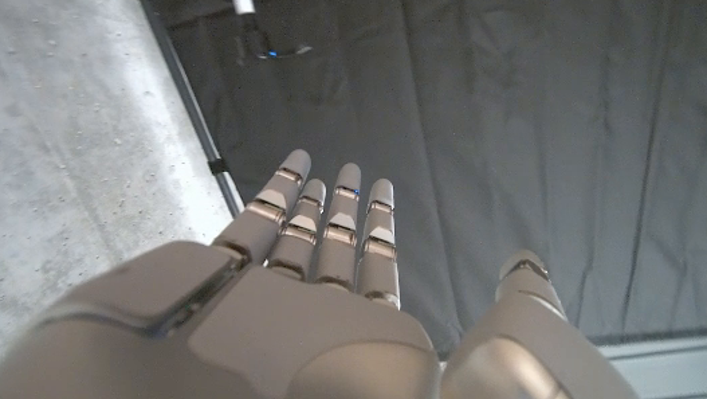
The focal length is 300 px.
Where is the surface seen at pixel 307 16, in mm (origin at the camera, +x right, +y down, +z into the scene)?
(-77, -291, 537)

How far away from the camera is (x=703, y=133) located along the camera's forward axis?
0.551 metres

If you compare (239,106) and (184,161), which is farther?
(184,161)

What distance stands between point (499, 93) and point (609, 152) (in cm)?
26.5

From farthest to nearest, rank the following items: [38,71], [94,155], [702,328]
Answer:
[702,328] > [94,155] > [38,71]

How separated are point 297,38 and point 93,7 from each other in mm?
333

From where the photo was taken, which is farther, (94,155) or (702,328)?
(702,328)

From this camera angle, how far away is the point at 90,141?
47.6 centimetres

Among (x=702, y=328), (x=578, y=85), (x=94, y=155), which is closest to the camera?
(x=94, y=155)

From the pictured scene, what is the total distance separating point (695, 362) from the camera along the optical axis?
2.703 feet

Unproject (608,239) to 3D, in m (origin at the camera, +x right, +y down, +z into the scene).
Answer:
(0.596, 0.087, 0.653)

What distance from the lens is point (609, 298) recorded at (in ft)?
2.349

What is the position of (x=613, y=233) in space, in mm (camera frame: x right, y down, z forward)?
(602, 72, 646)

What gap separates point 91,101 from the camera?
0.494 m

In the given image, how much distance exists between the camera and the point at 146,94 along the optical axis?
0.620m

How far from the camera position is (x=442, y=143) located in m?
0.599

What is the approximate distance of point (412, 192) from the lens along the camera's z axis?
64.6 centimetres

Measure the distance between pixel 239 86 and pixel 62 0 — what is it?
25.1cm

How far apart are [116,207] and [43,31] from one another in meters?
0.232

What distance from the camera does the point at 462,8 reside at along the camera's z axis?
510 millimetres

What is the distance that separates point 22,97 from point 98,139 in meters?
0.098

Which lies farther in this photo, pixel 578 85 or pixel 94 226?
pixel 578 85

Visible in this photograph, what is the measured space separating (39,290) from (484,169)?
2.301 feet
